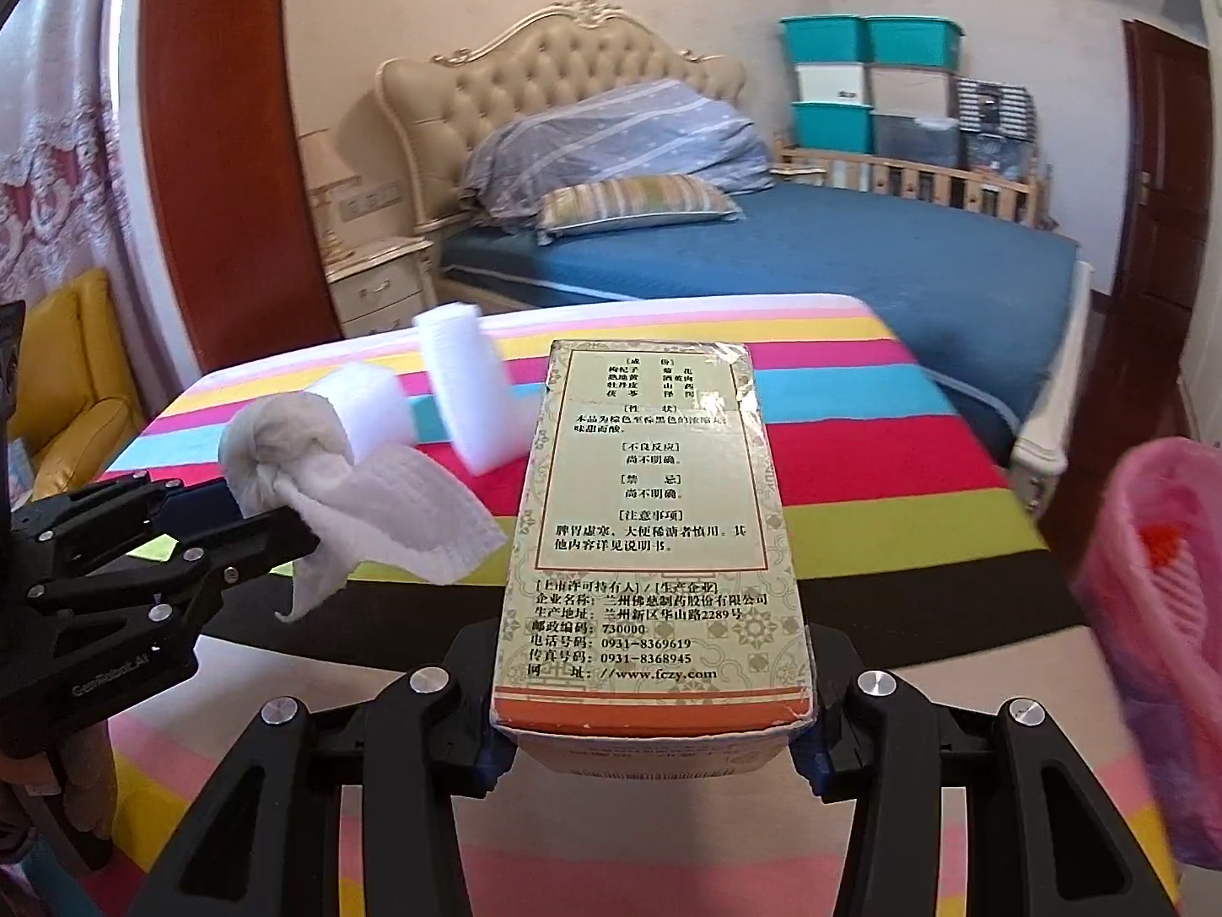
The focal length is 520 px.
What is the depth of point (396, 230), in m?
1.719
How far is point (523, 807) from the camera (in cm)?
12.7
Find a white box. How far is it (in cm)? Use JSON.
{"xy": [842, 82], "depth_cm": 251.3}
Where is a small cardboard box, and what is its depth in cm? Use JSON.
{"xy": [654, 649], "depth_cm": 7.6}
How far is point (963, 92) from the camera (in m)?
2.004
